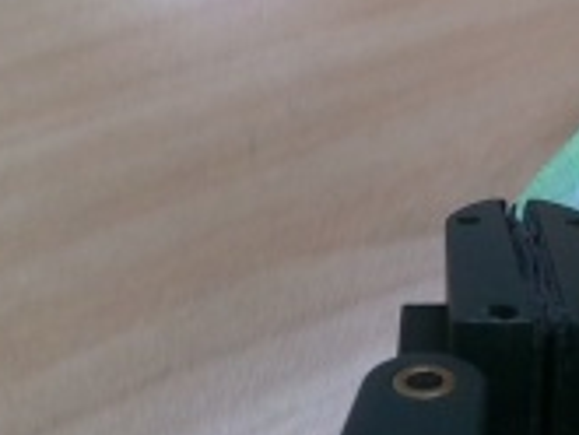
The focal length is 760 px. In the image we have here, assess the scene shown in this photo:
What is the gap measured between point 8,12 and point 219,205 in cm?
6.5

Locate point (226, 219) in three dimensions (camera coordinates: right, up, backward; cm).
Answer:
(-1.1, -0.1, -14.6)

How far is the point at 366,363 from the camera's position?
12.9cm

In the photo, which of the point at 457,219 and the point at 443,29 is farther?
the point at 443,29

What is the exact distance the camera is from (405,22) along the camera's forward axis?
0.171 meters

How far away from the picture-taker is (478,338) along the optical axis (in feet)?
0.271

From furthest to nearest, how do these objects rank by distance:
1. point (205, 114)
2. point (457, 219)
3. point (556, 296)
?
point (205, 114)
point (457, 219)
point (556, 296)

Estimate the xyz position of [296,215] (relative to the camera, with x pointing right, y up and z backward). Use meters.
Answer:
(0.002, 0.000, -0.146)

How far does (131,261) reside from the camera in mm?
143

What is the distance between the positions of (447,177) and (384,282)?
27 millimetres

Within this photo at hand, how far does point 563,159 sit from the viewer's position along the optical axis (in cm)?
14.9

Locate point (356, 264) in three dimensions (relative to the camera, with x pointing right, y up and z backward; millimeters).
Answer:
(12, -9, -139)

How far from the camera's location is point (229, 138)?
15.6 cm

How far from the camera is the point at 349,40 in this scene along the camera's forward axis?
0.553ft

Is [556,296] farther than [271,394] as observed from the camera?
No

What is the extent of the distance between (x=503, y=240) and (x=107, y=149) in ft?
0.272

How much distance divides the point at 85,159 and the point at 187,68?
0.028 meters

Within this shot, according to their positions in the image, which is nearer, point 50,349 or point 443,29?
point 50,349

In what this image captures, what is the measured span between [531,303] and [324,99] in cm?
8.4

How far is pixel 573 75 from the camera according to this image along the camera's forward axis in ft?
0.527

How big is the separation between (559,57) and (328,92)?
2.06 inches

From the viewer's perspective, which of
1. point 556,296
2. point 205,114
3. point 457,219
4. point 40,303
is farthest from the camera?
point 205,114

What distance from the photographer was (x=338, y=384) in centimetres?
12.7
